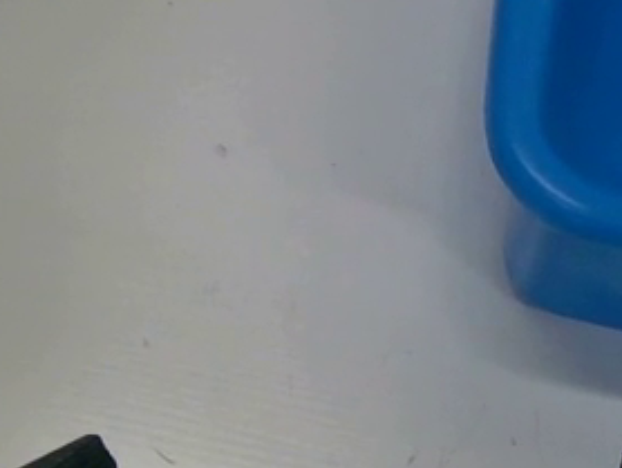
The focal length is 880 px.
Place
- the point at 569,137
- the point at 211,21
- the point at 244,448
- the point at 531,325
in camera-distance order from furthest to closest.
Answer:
the point at 211,21
the point at 569,137
the point at 531,325
the point at 244,448

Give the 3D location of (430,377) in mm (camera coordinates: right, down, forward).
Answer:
(58, 70, 422)

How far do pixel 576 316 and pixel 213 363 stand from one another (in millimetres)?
179

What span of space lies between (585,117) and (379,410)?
0.210 metres

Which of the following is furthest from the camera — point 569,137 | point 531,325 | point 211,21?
point 211,21

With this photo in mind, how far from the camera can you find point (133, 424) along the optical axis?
1.345 feet

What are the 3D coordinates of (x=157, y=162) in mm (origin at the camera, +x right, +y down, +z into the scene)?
(-79, -36, 479)

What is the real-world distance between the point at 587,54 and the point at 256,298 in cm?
24.4

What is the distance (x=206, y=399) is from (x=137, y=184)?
0.123 meters

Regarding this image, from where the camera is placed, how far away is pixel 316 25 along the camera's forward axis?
1.722 feet

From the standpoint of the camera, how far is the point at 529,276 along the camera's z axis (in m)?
0.410

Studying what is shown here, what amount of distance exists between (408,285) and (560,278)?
0.083 metres

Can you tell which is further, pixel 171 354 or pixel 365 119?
pixel 365 119

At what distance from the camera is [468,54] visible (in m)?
0.517

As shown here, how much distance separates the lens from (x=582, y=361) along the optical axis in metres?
0.427

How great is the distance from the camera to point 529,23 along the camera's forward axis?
34.0cm

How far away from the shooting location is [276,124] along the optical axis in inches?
19.34

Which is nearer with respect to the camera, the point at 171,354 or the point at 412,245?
the point at 171,354

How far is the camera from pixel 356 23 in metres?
0.526

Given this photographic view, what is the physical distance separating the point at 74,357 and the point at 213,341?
2.58 inches

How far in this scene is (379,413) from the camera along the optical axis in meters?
0.413

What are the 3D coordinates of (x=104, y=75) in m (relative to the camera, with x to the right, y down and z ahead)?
(-0.111, -0.085, 0.505)

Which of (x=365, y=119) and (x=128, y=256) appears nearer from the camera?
(x=128, y=256)
